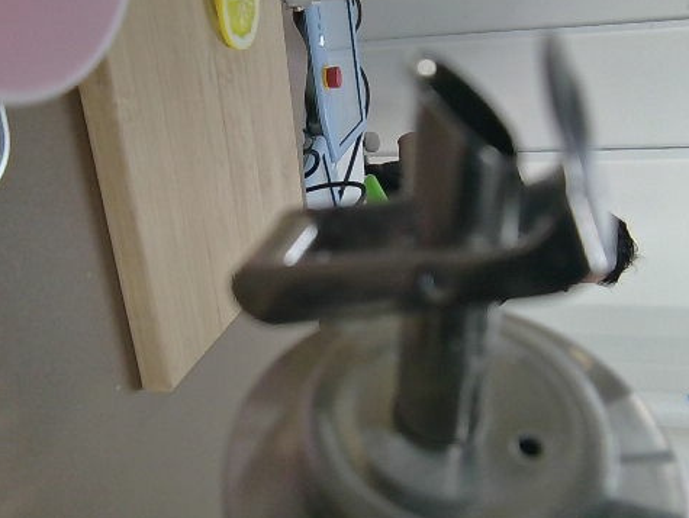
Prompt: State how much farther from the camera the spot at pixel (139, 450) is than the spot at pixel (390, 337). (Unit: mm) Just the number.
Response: 147

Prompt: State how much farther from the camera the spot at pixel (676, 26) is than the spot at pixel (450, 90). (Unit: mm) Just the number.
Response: 2008

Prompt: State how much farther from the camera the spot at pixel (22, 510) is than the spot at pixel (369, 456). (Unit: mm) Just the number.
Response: 84

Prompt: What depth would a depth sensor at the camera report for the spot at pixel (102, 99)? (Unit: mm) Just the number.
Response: 292

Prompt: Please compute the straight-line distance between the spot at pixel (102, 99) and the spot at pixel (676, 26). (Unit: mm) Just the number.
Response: 2301

